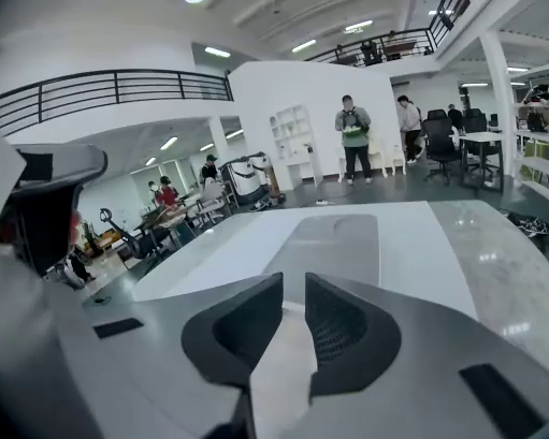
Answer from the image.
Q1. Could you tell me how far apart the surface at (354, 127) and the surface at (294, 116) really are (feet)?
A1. about 5.0 ft

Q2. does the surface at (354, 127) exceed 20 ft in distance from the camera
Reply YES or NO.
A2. NO

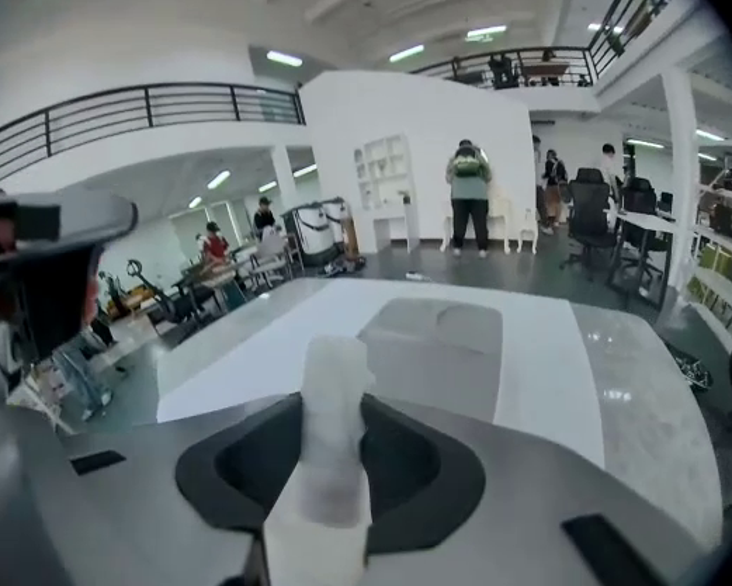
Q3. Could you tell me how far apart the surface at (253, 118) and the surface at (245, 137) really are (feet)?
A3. about 2.0 ft

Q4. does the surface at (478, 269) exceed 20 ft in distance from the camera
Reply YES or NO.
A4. NO

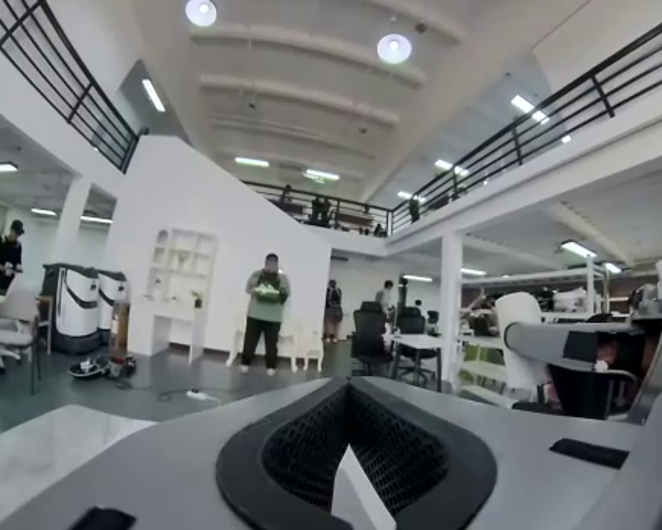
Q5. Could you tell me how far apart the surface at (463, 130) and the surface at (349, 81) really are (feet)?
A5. about 11.5 ft

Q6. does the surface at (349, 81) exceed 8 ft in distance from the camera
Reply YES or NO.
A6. YES

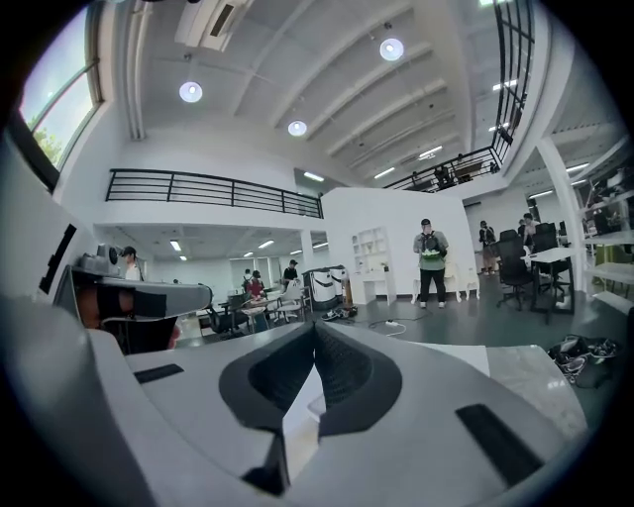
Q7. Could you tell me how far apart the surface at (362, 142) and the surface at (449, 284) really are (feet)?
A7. about 21.0 ft

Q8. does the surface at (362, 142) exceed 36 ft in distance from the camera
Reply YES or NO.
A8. NO

